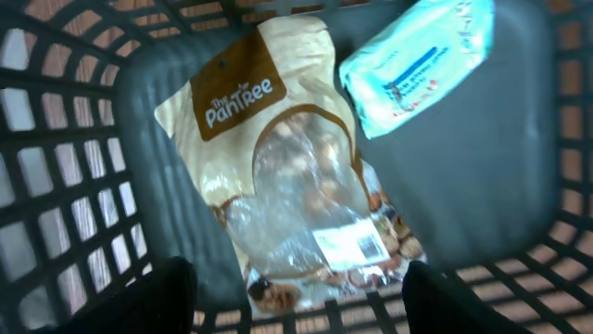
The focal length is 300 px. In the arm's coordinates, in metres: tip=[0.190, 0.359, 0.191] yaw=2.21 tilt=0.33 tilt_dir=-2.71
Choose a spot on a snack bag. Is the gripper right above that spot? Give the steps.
Snack bag: at (277, 158)
Where the gripper would land: (284, 193)
Error right in the picture ≈ -0.005 m
Error up in the picture ≈ 0.025 m
Picture right, in the arm's axes = (cos(yaw), sin(yaw)) = (cos(2.21), sin(2.21)) = (-0.597, 0.803)
Picture up, in the arm's axes = (-sin(yaw), cos(yaw)) = (-0.803, -0.597)
Move = error right × picture right + error up × picture up = -0.005 × (-0.597, 0.803) + 0.025 × (-0.803, -0.597) = (-0.017, -0.019) m
Goal = tip + move = (0.190, 0.359) + (-0.017, -0.019) = (0.173, 0.340) m
Length of the move = √((-0.017)² + (-0.019)²) = 0.025 m
Lined up (within 0.02 m)? 0.025 ≥ 0.02, so no
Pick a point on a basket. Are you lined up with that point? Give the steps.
Basket: at (55, 139)
Where the gripper would land: (284, 193)
Error right in the picture ≈ -0.135 m
Error up in the picture ≈ 0.038 m
Picture right, in the arm's axes = (cos(yaw), sin(yaw)) = (cos(2.21), sin(2.21)) = (-0.597, 0.803)
Picture up, in the arm's axes = (-sin(yaw), cos(yaw)) = (-0.803, -0.597)
Move = error right × picture right + error up × picture up = -0.135 × (-0.597, 0.803) + 0.038 × (-0.803, -0.597) = (0.050, -0.131) m
Goal = tip + move = (0.190, 0.359) + (0.050, -0.131) = (0.240, 0.228) m
Length of the move = √(0.050² + (-0.131)²) = 0.140 m
Lined up (within 0.02 m)? 0.140 ≥ 0.02, so no
